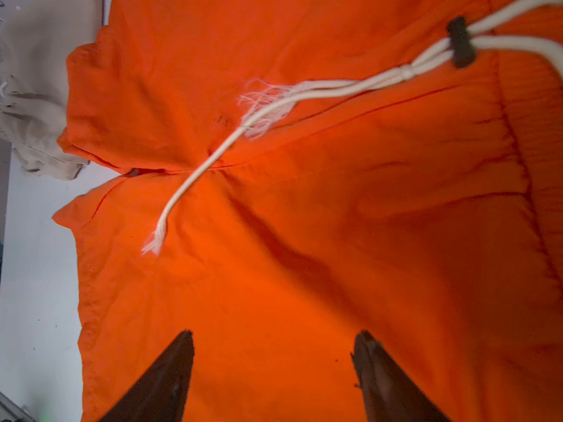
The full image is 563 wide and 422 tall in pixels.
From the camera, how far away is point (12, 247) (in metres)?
0.46

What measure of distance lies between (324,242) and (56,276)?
0.44m

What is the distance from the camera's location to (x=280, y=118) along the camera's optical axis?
17.6cm

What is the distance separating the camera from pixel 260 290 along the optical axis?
182mm

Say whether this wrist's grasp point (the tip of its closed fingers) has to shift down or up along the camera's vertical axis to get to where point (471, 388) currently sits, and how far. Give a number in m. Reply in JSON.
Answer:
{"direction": "down", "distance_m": 0.036}

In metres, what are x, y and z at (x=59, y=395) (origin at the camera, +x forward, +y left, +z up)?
(0.335, 0.321, -0.248)

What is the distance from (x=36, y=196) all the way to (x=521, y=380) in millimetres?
652

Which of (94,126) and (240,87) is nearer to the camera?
(240,87)

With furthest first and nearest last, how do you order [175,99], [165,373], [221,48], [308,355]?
[175,99]
[221,48]
[308,355]
[165,373]

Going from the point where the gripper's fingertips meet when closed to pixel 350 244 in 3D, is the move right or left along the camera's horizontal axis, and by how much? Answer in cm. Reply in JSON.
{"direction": "right", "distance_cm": 4.8}

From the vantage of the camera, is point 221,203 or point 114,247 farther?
point 114,247

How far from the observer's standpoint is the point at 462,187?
0.420 feet

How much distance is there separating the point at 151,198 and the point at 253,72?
151mm

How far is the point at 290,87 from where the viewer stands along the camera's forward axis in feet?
0.57

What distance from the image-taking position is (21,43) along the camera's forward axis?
14.55 inches

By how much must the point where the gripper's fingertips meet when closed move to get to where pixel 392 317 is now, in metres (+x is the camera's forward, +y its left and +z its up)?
(0.044, -0.068, -0.008)

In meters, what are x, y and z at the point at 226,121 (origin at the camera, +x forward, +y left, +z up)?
(0.203, 0.048, 0.073)

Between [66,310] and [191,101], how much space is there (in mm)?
349

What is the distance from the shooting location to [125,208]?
0.26 metres

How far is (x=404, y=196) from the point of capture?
0.14m

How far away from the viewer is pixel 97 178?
0.33 m

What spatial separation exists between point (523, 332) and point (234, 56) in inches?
10.36

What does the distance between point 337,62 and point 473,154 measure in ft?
0.32

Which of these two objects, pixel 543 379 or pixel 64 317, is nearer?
pixel 543 379

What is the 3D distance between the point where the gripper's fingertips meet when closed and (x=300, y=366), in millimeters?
91

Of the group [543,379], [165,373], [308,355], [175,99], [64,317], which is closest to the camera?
[165,373]

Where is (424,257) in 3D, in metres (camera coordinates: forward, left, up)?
(0.135, -0.079, -0.024)
